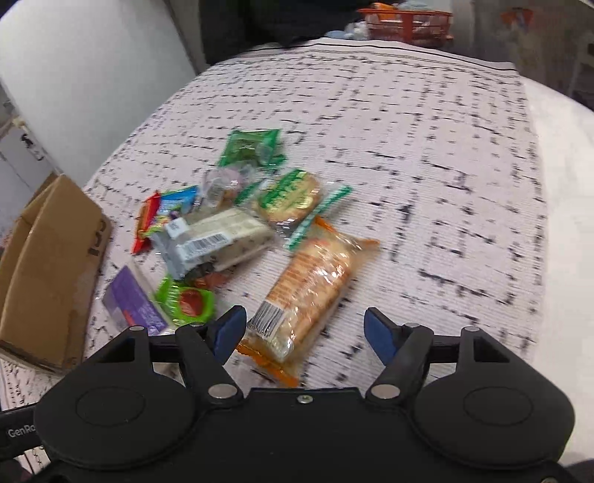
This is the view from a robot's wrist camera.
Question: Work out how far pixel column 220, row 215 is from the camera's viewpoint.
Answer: Maybe 8.0 inches.

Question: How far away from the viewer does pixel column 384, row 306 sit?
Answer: The depth is 6.2 inches.

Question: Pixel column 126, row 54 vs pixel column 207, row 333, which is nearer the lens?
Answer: Pixel column 207, row 333.

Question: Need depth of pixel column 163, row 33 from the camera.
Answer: Close to 39.7 inches.

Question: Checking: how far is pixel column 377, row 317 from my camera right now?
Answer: It's 4.5 inches away.

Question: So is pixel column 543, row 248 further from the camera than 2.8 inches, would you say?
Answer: yes

